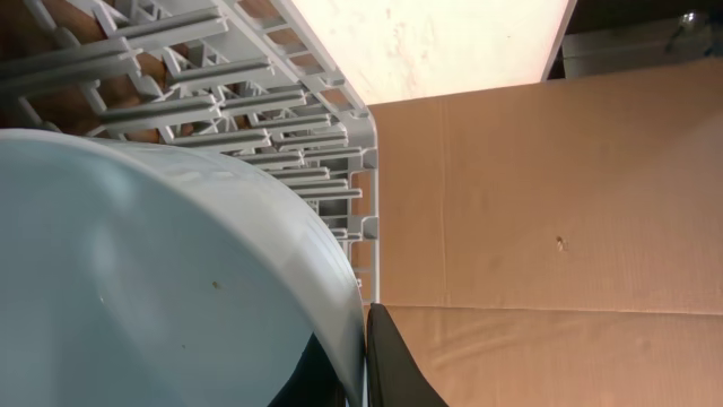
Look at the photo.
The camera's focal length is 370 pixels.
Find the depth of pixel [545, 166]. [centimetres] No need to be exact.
Depth: 63 cm.
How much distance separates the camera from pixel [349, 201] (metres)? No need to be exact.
Pixel [349, 201] sits about 0.50 m away.
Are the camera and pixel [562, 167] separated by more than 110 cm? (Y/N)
N.
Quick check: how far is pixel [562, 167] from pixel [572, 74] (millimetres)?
My estimate is 167 mm.
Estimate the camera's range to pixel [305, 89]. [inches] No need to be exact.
I'd say 15 in.
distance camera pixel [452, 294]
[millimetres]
Approximately 659 mm.
